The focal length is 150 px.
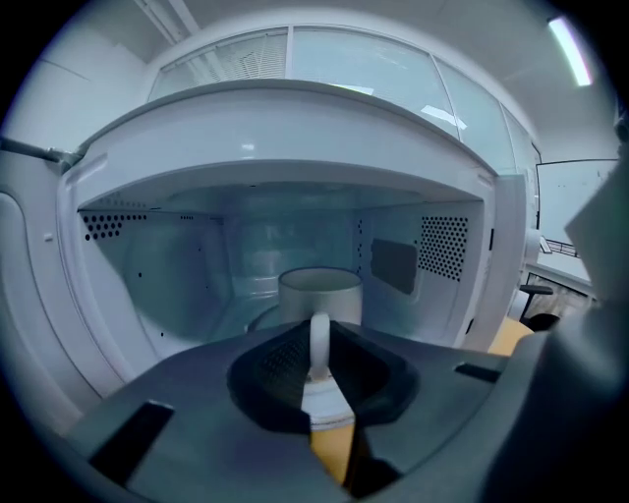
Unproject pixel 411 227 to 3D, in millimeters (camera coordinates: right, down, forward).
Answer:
(126, -32, 177)

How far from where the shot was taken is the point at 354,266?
0.34 meters

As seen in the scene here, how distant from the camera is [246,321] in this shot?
21.3cm

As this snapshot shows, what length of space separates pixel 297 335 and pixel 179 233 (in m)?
0.17

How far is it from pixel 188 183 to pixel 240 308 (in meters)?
0.25

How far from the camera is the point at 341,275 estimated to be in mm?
145

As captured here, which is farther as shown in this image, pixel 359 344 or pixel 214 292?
pixel 214 292

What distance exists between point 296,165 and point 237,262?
0.967 ft

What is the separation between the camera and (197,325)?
0.15 meters

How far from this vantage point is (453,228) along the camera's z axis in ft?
0.39

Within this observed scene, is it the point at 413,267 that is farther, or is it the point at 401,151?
the point at 413,267

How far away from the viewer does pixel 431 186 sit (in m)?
0.07

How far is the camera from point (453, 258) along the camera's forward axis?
0.395 feet

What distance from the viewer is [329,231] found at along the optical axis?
32.2 centimetres

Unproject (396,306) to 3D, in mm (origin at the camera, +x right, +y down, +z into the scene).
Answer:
(124, 86, 207)

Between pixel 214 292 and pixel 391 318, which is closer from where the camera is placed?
pixel 391 318

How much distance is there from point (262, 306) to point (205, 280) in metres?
0.11
